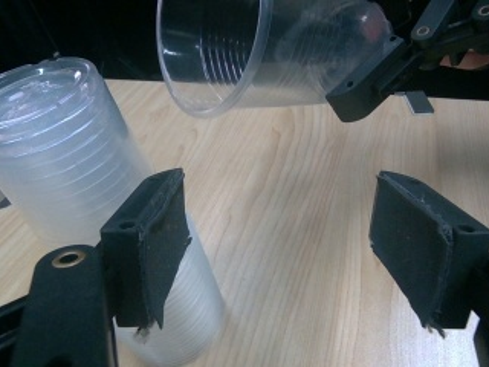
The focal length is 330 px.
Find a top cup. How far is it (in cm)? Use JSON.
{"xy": [254, 52], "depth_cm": 9.9}
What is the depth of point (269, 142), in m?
0.371
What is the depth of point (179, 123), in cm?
42.3
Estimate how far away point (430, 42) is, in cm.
13.8
